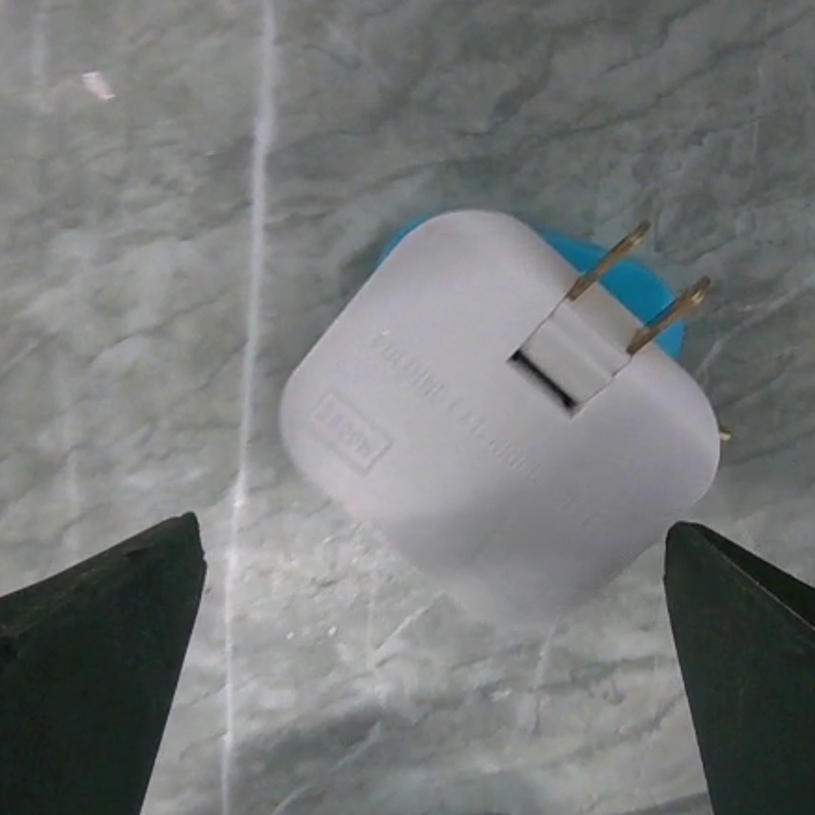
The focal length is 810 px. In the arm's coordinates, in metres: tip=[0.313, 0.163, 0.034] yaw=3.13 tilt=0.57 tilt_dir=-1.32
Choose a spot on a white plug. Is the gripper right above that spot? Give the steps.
White plug: at (498, 422)
Going straight down, the gripper lands at: (434, 537)
Error right in the picture ~ 0.013 m
Error up in the picture ~ 0.024 m
Picture right, in the arm's axes = (cos(yaw), sin(yaw)) = (cos(3.13), sin(3.13)) = (-1.000, 0.012)
Picture up, in the arm's axes = (-sin(yaw), cos(yaw)) = (-0.012, -1.000)
Move = error right * picture right + error up * picture up = 0.013 * (-1.000, 0.012) + 0.024 * (-0.012, -1.000) = (-0.013, -0.024) m
Goal = tip + move = (0.313, 0.163) + (-0.013, -0.024) = (0.300, 0.139) m
Distance to move = sqrt((-0.013)**2 + (-0.024)**2) = 0.027 m
Lined up (within 0.02 m)? 0.027 >= 0.02, so no
